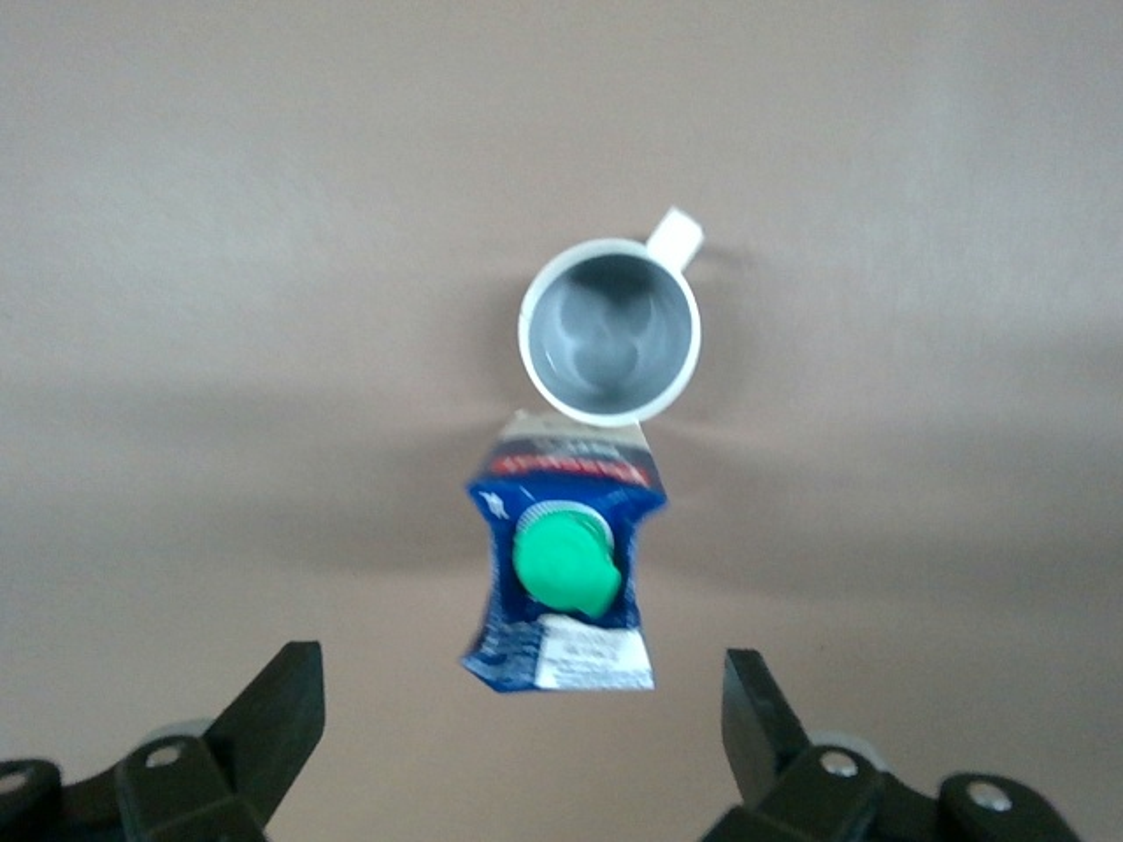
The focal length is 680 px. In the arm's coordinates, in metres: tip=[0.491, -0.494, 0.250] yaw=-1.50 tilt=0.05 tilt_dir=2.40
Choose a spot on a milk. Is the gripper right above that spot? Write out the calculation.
Milk: pixel (565, 576)
Spot straight below the gripper: (544, 581)
Gap right in the picture ≈ 0.007 m
Gap up in the picture ≈ 0.001 m
Picture right, in the arm's axes = (cos(yaw), sin(yaw)) = (cos(-1.50), sin(-1.50)) = (0.071, -0.997)
Picture up, in the arm's axes = (-sin(yaw), cos(yaw)) = (0.997, 0.071)
Move = gap right * picture right + gap up * picture up = 0.007 * (0.071, -0.997) + 0.001 * (0.997, 0.071) = (0.001, -0.007) m
Target = tip + move = (0.491, -0.494) + (0.001, -0.007) = (0.492, -0.501) m
Length of the move = sqrt(0.001^2 + (-0.007)^2) = 0.007 m
Lined up (within 0.02 m)? 0.007 < 0.02, so yes
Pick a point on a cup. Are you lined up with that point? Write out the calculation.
Cup: pixel (609, 332)
Spot straight below the gripper: (544, 581)
Gap right in the picture ≈ 0.028 m
Gap up in the picture ≈ 0.088 m
Picture right, in the arm's axes = (cos(yaw), sin(yaw)) = (cos(-1.50), sin(-1.50)) = (0.071, -0.997)
Picture up, in the arm's axes = (-sin(yaw), cos(yaw)) = (0.997, 0.071)
Move = gap right * picture right + gap up * picture up = 0.028 * (0.071, -0.997) + 0.088 * (0.997, 0.071) = (0.090, -0.022) m
Target = tip + move = (0.491, -0.494) + (0.090, -0.022) = (0.581, -0.516) m
Length of the move = sqrt(0.090^2 + (-0.022)^2) = 0.093 m
Lined up (within 0.02 m)? 0.093 >= 0.02, so no
